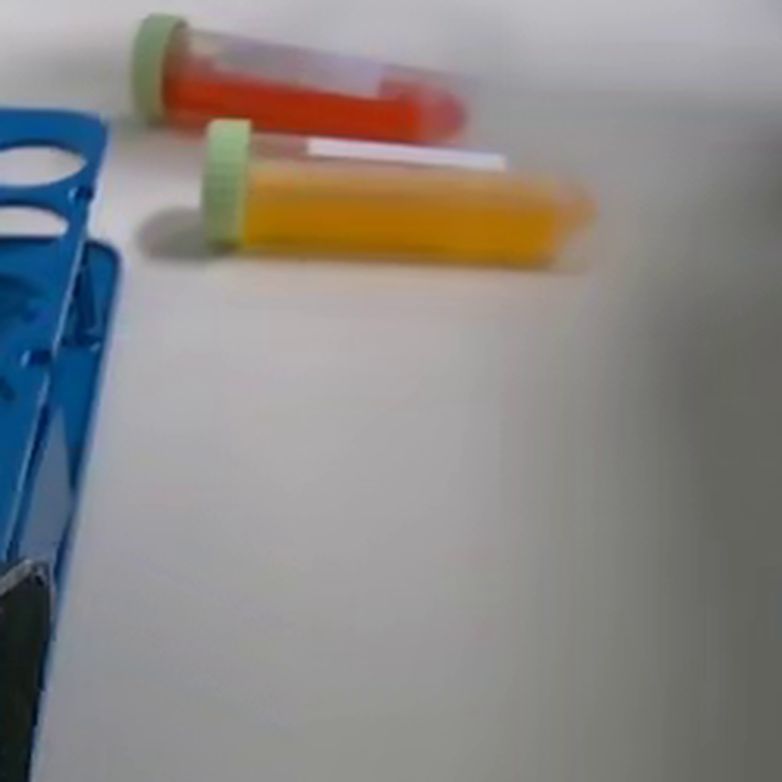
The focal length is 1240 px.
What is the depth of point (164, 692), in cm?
23.7
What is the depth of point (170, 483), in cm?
28.4
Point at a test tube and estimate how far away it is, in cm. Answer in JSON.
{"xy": [289, 195], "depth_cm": 35.3}
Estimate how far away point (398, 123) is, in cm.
41.3
